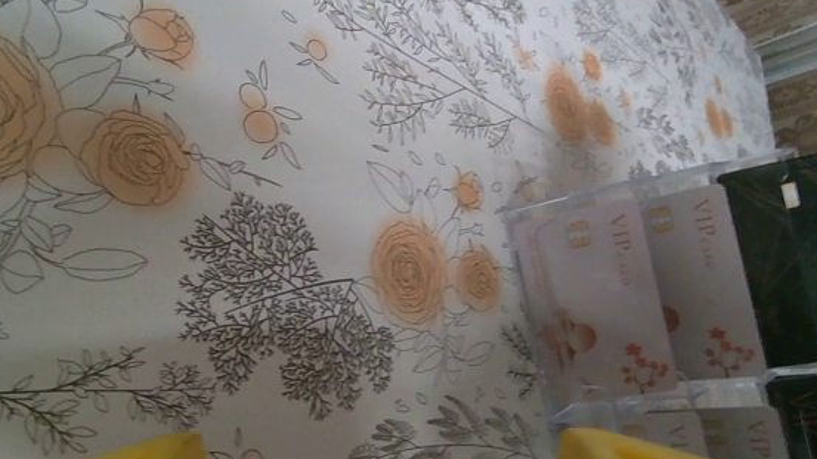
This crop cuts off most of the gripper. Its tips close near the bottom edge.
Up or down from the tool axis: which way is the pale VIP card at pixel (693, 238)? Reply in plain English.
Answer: In gripper coordinates, pointing straight at the pale VIP card at pixel (693, 238) requires the gripper to move down.
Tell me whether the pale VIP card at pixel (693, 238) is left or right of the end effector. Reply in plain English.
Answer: For alignment with the pale VIP card at pixel (693, 238), the direction of travel is right.
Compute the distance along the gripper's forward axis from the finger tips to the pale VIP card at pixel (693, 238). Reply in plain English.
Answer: Along the tool axis, the pale VIP card at pixel (693, 238) sits beyond the tool tip by 0.161 metres.
